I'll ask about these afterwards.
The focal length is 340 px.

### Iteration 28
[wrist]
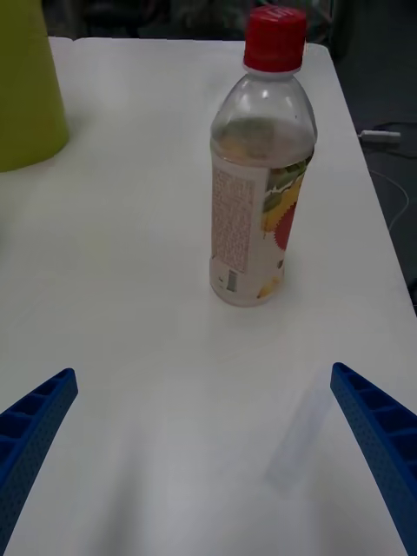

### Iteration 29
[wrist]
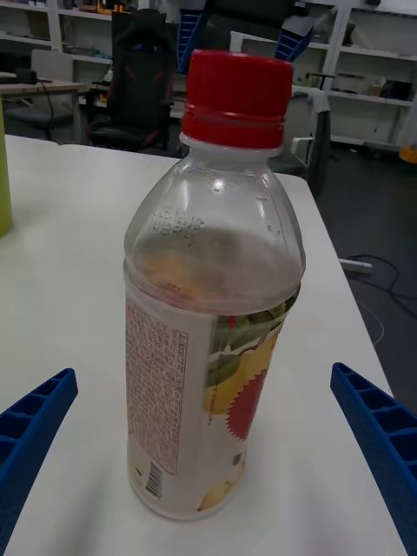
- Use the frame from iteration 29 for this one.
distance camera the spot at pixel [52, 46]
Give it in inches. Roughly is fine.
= 158
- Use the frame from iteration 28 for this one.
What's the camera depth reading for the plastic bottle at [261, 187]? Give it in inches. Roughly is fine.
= 8
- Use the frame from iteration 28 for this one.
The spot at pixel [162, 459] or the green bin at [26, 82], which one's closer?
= spot at pixel [162, 459]
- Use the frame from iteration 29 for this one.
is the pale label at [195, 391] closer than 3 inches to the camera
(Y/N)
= N
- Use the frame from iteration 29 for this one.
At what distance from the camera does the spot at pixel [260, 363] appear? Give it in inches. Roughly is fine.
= 5
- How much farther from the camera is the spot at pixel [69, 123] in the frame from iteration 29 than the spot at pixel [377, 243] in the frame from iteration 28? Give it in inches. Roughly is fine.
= 102
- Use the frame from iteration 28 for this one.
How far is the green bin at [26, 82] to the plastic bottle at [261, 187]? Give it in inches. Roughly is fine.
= 14
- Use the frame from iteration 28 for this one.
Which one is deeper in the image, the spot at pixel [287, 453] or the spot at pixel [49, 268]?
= spot at pixel [49, 268]
